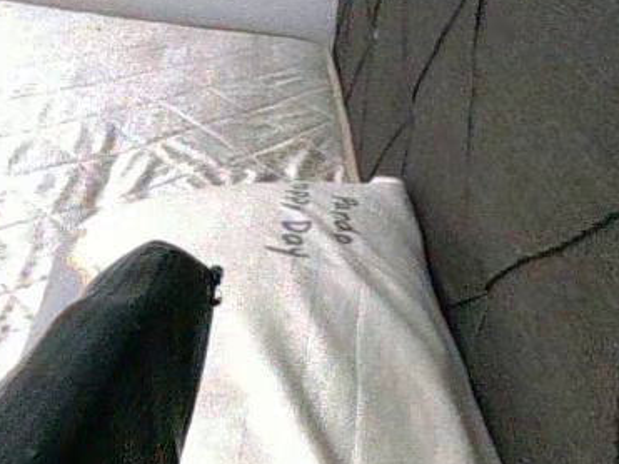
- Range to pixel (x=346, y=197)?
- 57.2 cm.
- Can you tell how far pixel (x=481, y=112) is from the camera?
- 47.0 cm.
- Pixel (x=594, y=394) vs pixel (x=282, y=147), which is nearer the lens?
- Pixel (x=594, y=394).
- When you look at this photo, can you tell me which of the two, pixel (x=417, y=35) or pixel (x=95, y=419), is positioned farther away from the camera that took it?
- Pixel (x=417, y=35).
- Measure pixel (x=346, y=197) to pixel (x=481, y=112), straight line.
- 14.7 cm.
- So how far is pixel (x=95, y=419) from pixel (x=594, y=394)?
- 28.0 cm.
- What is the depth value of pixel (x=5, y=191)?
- 78.9 cm.
